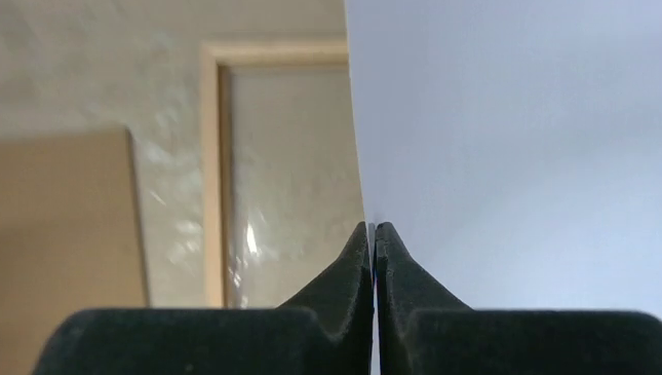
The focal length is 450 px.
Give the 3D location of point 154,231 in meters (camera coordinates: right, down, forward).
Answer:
(-0.155, 0.039, 0.414)

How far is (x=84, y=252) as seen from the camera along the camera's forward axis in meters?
0.420

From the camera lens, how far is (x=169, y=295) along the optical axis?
413 millimetres

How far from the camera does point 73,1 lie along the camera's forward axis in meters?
0.421

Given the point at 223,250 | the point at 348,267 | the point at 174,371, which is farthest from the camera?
the point at 223,250

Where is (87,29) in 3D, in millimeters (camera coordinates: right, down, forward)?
(-215, -141, 420)

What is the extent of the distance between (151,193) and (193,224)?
4.6 cm

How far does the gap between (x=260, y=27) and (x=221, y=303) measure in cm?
24.5

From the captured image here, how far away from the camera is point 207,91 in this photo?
15.37 inches

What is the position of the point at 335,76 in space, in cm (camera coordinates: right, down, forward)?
(0.5, -9.8, 39.8)

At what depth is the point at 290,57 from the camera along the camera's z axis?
402 mm

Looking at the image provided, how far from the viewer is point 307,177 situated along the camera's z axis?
0.402 meters

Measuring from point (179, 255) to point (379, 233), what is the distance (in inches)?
12.70

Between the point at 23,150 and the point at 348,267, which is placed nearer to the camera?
the point at 348,267

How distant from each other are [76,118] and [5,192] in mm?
91

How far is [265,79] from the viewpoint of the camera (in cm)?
40.5

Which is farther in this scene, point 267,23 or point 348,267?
point 267,23

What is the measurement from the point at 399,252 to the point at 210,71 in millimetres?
324

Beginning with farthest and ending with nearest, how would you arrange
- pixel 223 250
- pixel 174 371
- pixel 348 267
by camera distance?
pixel 223 250 > pixel 348 267 > pixel 174 371

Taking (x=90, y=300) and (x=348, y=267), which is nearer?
(x=348, y=267)

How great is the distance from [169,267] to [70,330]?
0.401 m

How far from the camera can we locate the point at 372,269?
0.105 m

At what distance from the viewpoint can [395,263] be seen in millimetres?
104
